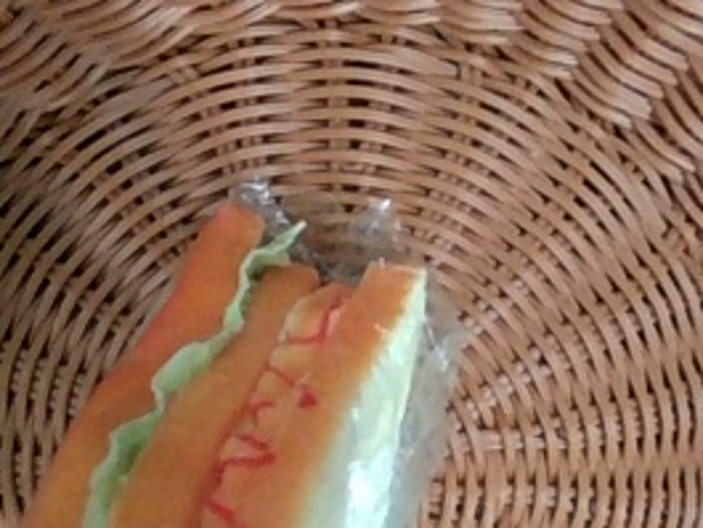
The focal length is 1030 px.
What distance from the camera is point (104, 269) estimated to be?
247 millimetres

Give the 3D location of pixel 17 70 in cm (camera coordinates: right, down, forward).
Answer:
(-7.4, -4.3, 22.7)

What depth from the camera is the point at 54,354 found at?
24.7 centimetres

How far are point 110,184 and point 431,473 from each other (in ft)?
0.34

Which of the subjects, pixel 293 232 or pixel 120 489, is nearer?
pixel 120 489

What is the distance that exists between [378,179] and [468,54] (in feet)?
0.12

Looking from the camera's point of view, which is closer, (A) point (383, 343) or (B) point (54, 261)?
(A) point (383, 343)

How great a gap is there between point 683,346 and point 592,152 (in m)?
0.05

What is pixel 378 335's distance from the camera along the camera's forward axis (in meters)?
0.20

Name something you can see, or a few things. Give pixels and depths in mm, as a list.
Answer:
- basket (693, 317): 257 mm

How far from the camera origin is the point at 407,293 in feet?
0.71

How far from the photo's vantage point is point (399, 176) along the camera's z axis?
248 mm

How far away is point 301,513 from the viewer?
0.16m

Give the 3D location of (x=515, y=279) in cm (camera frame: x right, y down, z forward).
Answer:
(4.0, 0.4, 25.1)

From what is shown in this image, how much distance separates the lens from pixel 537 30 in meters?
0.24

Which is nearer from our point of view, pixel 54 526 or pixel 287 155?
pixel 54 526

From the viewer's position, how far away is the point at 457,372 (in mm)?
252

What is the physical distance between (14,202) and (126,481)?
0.10m
